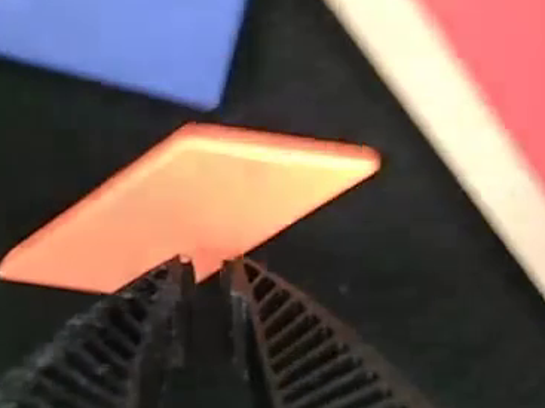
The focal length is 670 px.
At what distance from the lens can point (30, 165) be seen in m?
0.122

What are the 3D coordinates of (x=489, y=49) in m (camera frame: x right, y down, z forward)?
(0.035, -0.025, 0.110)

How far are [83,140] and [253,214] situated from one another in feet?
0.111

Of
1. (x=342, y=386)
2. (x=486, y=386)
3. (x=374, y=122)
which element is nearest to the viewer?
(x=342, y=386)

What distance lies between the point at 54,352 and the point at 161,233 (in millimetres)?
34

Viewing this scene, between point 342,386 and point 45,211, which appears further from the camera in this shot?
point 45,211

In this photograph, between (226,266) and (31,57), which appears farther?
(226,266)

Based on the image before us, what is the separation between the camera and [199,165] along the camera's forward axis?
0.120 meters

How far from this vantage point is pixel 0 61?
11.3 centimetres

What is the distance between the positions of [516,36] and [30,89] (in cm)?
8.1

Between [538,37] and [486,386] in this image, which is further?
[486,386]

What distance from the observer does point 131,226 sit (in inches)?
4.98

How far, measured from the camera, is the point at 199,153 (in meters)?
0.118

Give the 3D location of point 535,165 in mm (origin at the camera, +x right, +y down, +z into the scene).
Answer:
(46, -7, 121)

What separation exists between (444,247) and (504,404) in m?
0.045

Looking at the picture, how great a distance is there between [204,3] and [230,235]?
0.044 metres

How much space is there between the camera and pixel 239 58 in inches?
4.52

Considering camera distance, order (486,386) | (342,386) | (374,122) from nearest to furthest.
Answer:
(342,386), (374,122), (486,386)

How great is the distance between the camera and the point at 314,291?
0.451 feet

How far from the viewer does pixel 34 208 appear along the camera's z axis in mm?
127

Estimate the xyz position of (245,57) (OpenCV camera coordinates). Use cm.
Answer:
(-0.5, -2.5, 11.5)

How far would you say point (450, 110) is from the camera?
0.376 feet

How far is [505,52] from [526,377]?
75mm
